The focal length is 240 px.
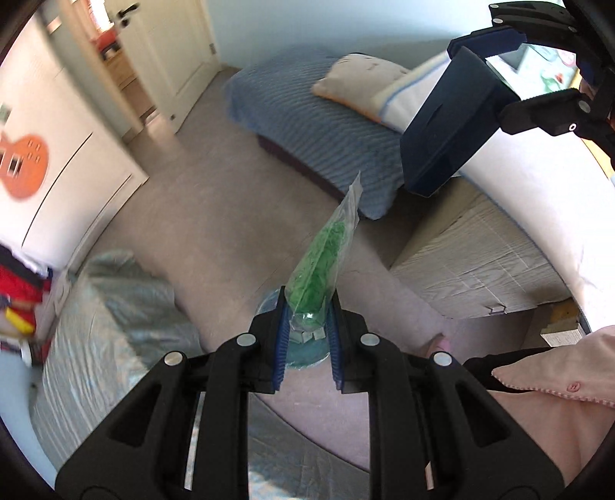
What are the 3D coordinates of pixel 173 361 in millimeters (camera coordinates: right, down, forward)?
(-46, 40, 63)

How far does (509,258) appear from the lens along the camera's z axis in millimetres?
350

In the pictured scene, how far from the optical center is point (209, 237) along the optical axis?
3.266ft

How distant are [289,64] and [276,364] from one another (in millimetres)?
1031

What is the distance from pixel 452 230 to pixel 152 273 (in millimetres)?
1173

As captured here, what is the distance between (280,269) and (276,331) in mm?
865

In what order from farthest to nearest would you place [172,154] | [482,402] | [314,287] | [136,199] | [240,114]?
[172,154], [136,199], [240,114], [314,287], [482,402]

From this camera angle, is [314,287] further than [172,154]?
No

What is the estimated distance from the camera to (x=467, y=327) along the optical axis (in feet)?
2.71

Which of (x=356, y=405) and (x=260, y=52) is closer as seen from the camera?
(x=356, y=405)

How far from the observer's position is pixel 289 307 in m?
0.10

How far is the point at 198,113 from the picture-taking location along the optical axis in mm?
1318

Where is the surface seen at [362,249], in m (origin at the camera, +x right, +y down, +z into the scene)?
(0.215, 0.031, 0.958)

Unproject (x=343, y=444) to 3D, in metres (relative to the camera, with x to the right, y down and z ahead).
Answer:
(0.134, 0.807, 0.683)

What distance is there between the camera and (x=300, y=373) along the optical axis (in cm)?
79.5

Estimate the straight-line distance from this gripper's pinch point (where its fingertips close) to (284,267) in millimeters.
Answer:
821

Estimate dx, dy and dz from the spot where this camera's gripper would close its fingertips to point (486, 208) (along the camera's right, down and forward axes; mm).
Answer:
(307, -93, 196)

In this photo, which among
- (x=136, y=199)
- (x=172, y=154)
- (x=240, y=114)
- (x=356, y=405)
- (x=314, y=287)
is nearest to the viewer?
(x=314, y=287)

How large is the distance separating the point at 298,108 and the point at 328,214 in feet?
1.55

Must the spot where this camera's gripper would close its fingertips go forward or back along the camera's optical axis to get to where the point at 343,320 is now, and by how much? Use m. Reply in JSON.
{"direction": "back", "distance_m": 0.040}

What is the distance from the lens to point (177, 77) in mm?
1074

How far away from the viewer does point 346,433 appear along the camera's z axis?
2.301ft

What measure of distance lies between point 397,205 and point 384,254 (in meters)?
0.25

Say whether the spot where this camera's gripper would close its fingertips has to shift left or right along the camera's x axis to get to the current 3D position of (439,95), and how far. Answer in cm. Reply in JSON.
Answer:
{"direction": "right", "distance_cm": 7.1}

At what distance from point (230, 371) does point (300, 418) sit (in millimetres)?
923

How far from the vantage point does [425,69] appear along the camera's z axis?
0.29 meters

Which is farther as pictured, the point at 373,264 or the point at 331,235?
the point at 373,264
